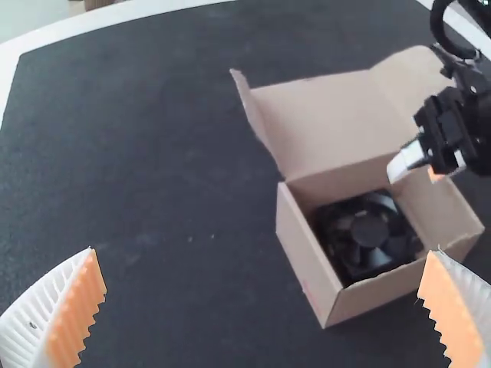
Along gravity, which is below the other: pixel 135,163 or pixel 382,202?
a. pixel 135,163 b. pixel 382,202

a

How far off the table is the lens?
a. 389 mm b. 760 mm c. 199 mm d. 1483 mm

a

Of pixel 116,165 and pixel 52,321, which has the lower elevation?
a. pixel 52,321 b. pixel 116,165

b

